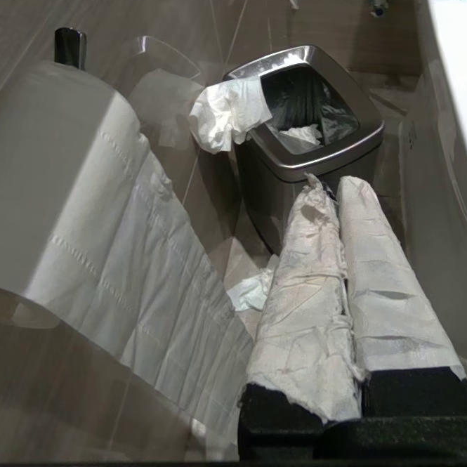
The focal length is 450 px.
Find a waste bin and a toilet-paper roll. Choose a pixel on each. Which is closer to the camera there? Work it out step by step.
Waste bin: at (316, 97), depth ~ 72.8 cm
Toilet-paper roll: at (54, 223), depth ~ 17.7 cm
Compare the depths: 17.7 < 72.8
Closer: toilet-paper roll
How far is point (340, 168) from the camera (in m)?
0.617
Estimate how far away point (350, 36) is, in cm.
102.8
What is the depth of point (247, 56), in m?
0.869
